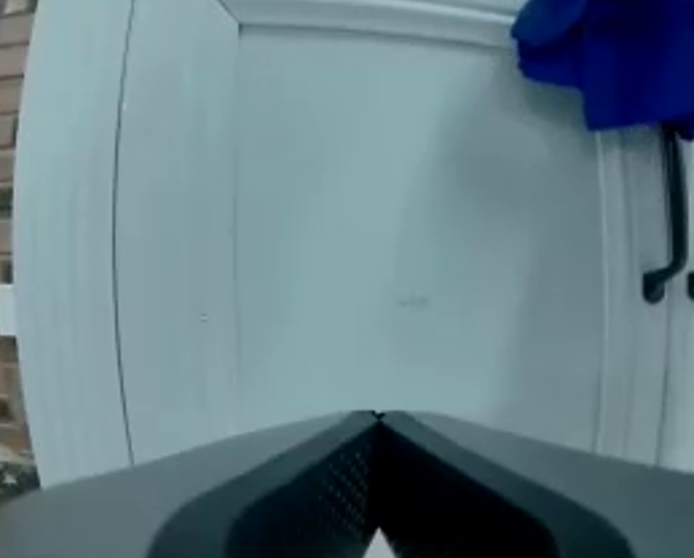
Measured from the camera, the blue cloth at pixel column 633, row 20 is 14cm away.
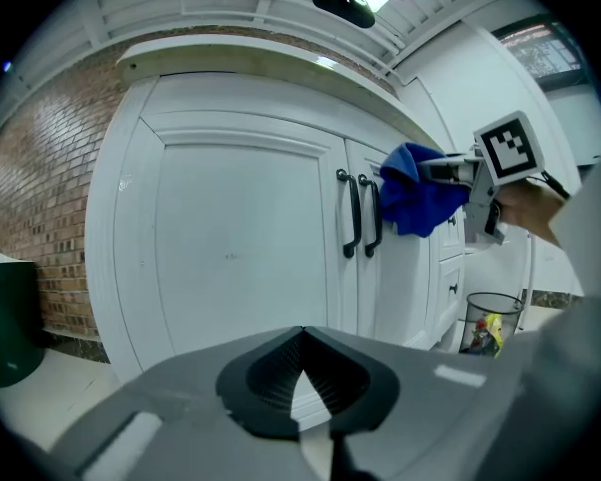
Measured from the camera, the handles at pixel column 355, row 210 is 18cm away.
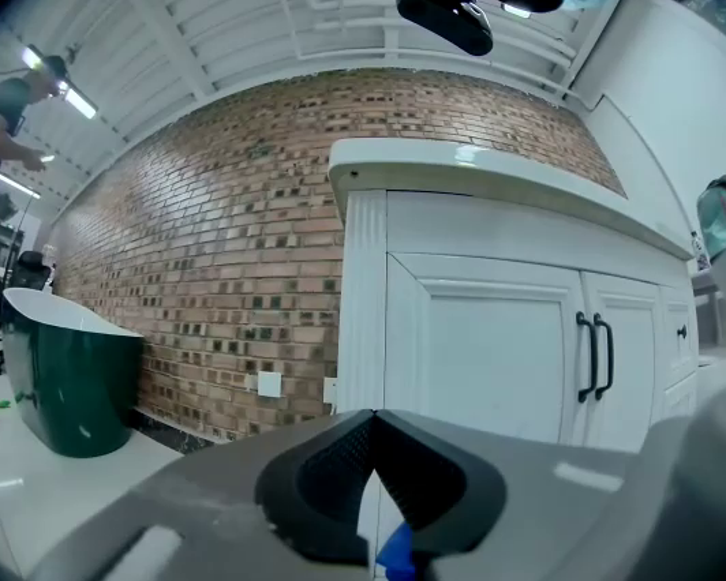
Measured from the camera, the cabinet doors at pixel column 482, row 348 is 20cm away.
